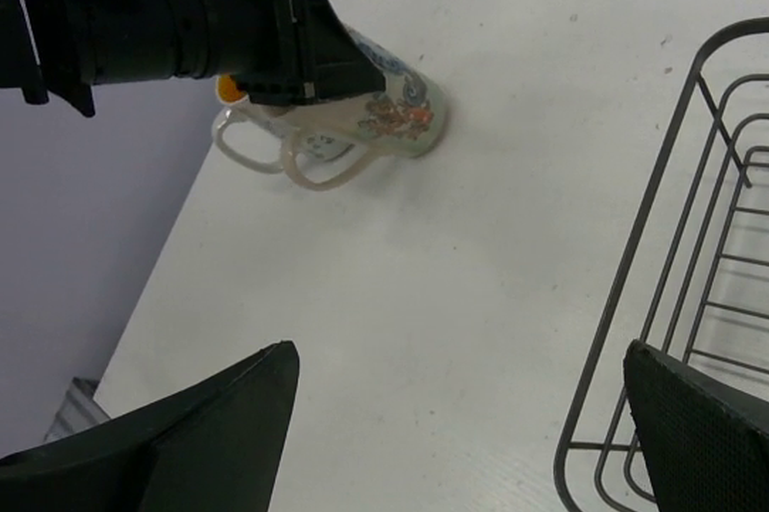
**Question:** If someone blew on the dish rack at pixel column 761, row 271 from the side facing away from the middle of the photo, which way would it drift in the image, left or right?
**Answer:** left

**Question:** If a tool sits on the left side of the mug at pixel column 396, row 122 in the camera's view and pushes it sideways, will the mug move away from the gripper?
**Answer:** no

